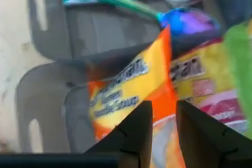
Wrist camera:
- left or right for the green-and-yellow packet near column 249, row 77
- right
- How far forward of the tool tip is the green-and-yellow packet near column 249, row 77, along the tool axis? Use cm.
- 2.7 cm
